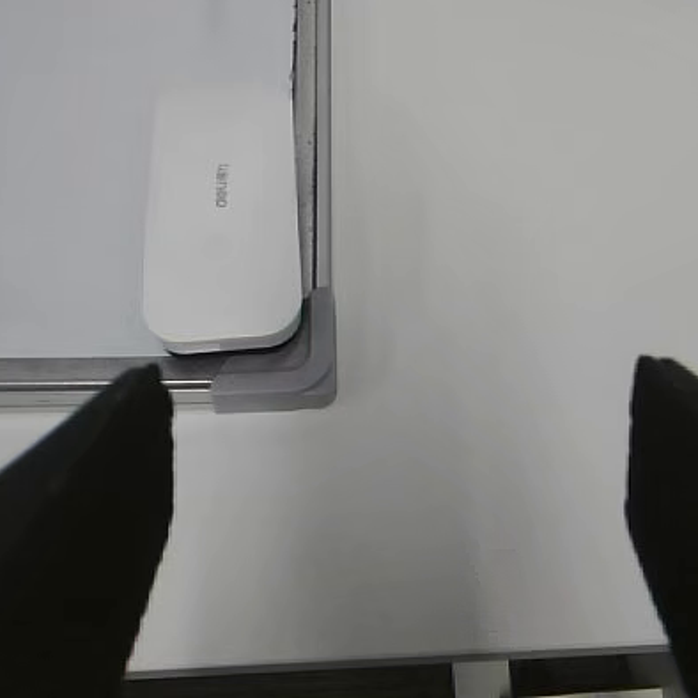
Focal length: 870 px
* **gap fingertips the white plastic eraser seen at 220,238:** 0.248 m.
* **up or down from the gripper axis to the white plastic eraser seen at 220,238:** Down.
